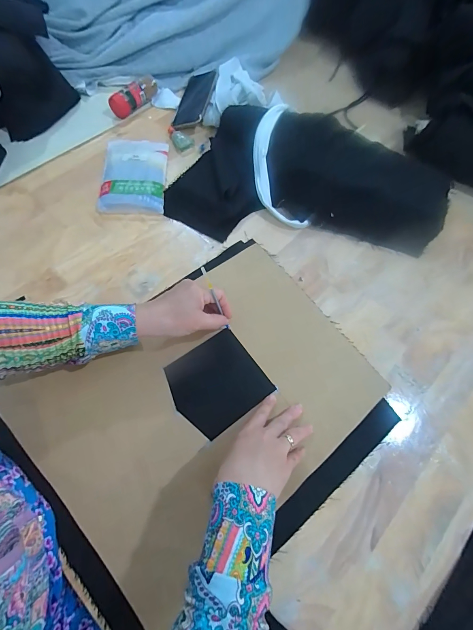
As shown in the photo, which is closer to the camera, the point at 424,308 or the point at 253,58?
the point at 424,308

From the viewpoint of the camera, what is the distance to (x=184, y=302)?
1.222ft

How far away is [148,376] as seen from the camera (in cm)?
41.9

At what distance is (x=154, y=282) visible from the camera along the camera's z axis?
18.97 inches

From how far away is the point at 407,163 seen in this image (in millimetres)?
550

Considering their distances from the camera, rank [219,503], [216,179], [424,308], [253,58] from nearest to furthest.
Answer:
[219,503] < [424,308] < [216,179] < [253,58]

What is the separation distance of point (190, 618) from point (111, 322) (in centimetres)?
27.6

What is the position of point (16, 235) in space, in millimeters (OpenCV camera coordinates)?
(-367, -133, 507)

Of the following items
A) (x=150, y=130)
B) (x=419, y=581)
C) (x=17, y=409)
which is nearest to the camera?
(x=419, y=581)

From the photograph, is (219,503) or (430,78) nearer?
(219,503)

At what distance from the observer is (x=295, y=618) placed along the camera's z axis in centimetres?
31.8

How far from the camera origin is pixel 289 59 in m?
0.74

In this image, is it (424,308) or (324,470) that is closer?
(324,470)

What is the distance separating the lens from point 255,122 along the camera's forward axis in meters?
0.55

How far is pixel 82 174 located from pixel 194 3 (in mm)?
450

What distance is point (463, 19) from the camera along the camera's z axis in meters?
0.58

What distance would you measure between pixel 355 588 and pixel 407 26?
0.99 m

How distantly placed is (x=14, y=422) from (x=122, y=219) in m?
0.34

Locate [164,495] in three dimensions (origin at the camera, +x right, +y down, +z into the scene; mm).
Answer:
(-84, 213, 355)

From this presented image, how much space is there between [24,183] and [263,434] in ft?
1.94

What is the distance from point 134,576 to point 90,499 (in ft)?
0.31

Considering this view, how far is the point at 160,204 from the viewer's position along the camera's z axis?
0.54m

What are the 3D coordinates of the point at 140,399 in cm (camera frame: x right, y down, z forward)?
(-13.0, 11.4, 40.9)
